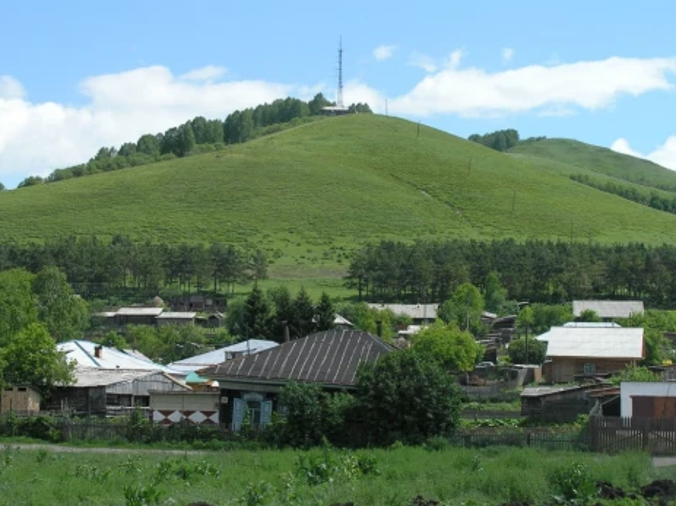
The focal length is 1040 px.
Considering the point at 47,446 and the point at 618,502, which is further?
the point at 47,446

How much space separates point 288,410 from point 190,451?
3881 mm

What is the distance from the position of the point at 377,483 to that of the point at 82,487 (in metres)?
5.92

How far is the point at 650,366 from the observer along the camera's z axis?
73.2 metres

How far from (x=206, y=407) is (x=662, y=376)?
28655 mm

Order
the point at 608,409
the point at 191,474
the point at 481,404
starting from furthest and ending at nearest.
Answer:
1. the point at 481,404
2. the point at 608,409
3. the point at 191,474

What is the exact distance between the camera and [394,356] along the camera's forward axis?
35.3m

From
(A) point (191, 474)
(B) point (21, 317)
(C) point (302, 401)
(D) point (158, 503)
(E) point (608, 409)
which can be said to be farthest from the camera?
(B) point (21, 317)

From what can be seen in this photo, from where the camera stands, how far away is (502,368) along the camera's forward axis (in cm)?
7799

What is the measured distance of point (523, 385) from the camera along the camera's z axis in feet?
244

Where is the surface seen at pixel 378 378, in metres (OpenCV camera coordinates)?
(1.36, 4.19, 34.74)

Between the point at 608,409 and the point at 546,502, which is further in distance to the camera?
the point at 608,409

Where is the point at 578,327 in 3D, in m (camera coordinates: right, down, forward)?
(17.03, 5.27, 74.28)

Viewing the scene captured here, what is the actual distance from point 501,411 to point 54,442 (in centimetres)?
2597

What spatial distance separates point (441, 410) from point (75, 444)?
13838 mm

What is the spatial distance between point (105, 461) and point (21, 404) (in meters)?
23.7

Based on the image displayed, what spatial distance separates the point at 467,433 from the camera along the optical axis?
116 feet

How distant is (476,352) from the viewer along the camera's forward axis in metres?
78.6

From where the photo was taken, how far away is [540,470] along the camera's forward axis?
22.3 m

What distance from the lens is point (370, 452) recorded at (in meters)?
28.1

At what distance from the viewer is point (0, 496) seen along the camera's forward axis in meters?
19.4

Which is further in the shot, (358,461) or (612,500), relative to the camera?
(358,461)

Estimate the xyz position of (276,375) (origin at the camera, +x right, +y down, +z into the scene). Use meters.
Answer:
(-2.31, 4.62, 39.10)
